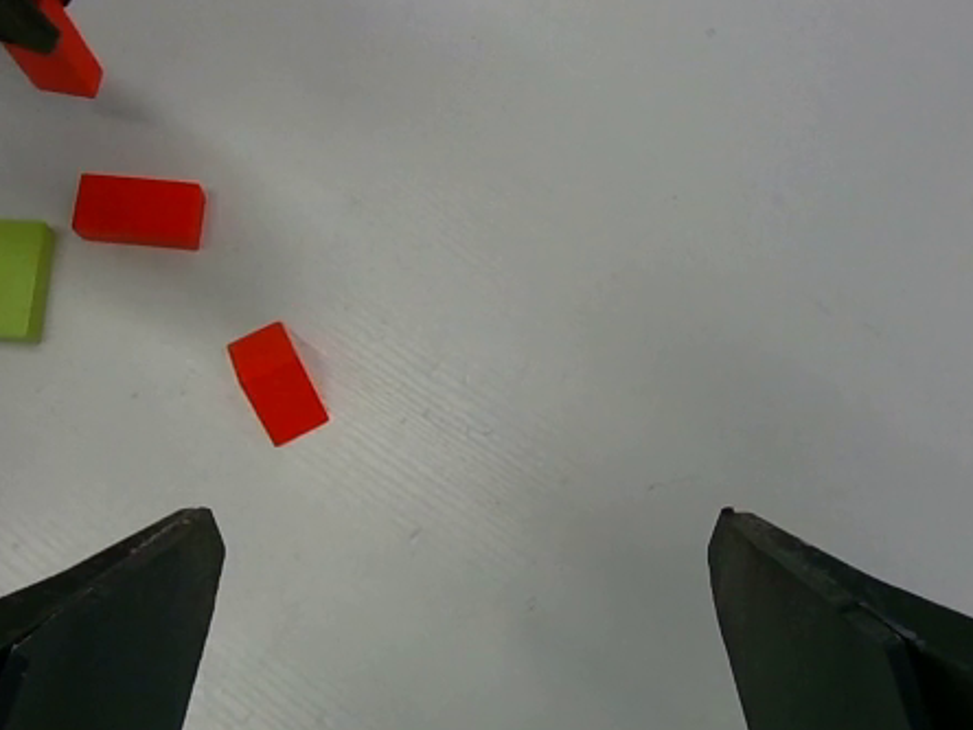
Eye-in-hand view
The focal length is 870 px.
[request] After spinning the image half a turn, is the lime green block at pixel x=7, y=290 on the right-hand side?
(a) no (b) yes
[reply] (b)
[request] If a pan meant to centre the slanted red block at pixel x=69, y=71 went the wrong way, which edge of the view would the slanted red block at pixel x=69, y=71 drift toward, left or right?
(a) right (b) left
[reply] (b)
